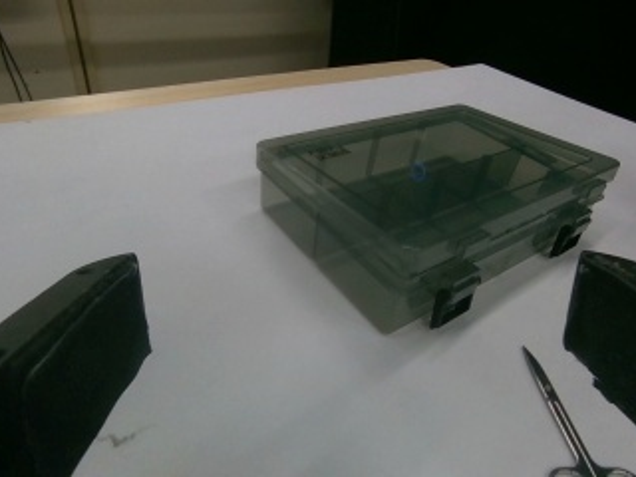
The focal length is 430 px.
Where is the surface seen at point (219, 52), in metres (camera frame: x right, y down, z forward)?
(-0.360, -0.680, 1.570)

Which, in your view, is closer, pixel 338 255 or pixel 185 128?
pixel 338 255

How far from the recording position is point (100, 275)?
7.6cm

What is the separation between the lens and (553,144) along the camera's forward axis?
0.989 ft

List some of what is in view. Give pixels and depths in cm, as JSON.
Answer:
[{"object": "box", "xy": [432, 203], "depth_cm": 29.3}, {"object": "scissors", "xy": [565, 422], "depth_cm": 19.0}]

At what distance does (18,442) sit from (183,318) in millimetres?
158

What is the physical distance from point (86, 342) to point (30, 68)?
1.493 meters

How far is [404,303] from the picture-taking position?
20.1 centimetres

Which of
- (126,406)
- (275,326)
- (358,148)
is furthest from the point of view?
(358,148)

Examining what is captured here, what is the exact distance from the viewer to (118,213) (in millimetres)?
267

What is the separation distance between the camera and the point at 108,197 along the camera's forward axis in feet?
0.914

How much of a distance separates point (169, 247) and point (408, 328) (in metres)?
0.141

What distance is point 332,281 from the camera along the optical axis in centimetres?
24.1

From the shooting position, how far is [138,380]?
0.181m

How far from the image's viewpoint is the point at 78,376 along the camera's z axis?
2.60 inches

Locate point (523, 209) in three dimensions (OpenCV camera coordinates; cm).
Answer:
(10.7, -1.5, 22.4)

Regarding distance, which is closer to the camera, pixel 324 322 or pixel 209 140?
pixel 324 322

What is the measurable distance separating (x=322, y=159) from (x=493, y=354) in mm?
156
